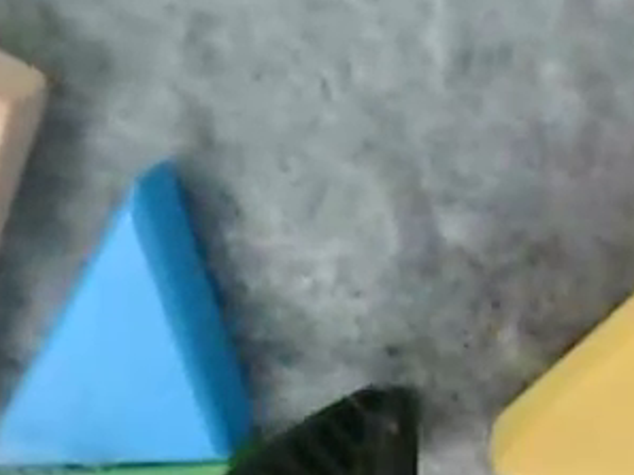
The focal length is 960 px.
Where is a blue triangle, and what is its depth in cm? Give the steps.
Position in the image: (130, 382)
Opposite edges: (64, 310), (247, 414)
Span in pixels = sqrt((247 - 64)^2 + (414 - 310)^2) = 210 px
Real span ≈ 2.4 cm
Distance from the camera = focal length * real span / span in pixels = 960 * 2.4 / 210 = 11.0 cm
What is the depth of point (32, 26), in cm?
9.5
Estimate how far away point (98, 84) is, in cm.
9.8
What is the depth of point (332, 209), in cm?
10.3
